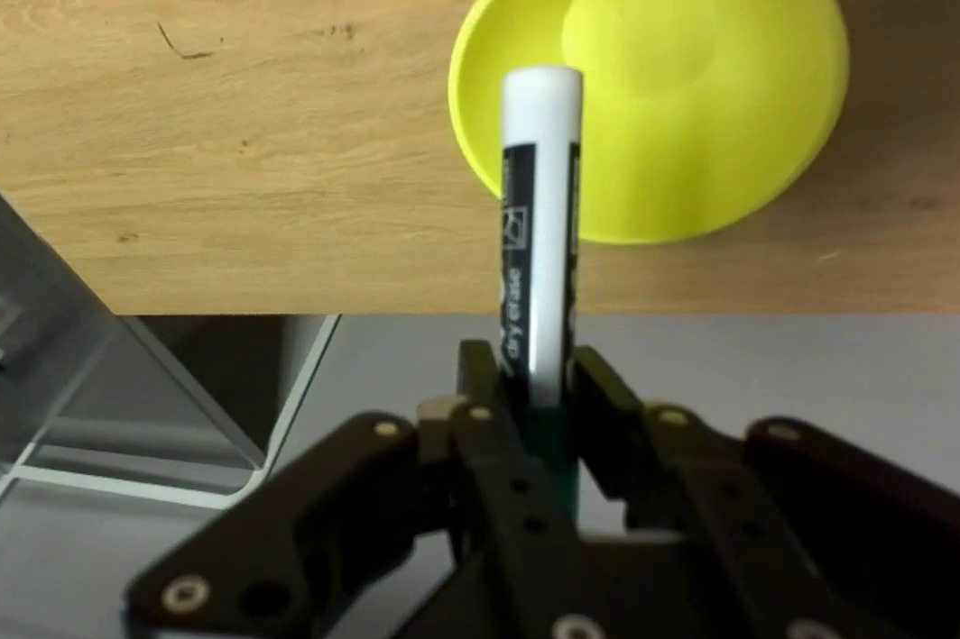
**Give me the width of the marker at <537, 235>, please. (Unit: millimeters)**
Just about 16 millimeters.

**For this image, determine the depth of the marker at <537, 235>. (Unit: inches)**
5.7 inches from the camera.

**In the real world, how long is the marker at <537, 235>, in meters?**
around 0.084 meters

